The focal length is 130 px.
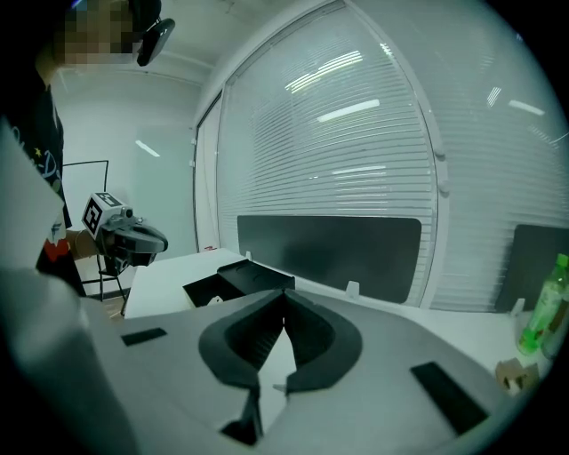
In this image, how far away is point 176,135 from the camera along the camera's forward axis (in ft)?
4.430

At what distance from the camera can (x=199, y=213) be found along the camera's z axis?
1668 millimetres

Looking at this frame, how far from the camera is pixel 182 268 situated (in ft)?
1.897

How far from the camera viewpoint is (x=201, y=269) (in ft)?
1.923

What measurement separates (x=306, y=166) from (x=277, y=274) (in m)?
0.398

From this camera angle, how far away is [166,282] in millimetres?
435

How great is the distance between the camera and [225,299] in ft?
1.225

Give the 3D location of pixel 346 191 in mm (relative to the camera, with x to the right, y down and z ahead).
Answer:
(197, -108, 392)

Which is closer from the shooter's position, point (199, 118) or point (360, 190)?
point (360, 190)

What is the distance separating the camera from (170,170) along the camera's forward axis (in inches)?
54.94

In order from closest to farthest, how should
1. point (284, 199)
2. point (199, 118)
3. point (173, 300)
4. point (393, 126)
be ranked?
point (393, 126) → point (173, 300) → point (284, 199) → point (199, 118)

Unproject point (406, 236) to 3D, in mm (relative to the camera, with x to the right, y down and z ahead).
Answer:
(305, 27, 263)

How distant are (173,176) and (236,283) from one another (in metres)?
1.903

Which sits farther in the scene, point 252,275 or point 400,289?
point 252,275

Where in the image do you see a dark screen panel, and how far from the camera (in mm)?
[329,253], 412 mm

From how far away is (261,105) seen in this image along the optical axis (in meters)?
0.608

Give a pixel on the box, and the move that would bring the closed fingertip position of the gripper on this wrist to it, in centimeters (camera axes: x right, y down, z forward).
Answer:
(233,278), offset (-15.2, 11.4, 28.7)

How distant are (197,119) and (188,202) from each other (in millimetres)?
1160

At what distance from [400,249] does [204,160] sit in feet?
6.603
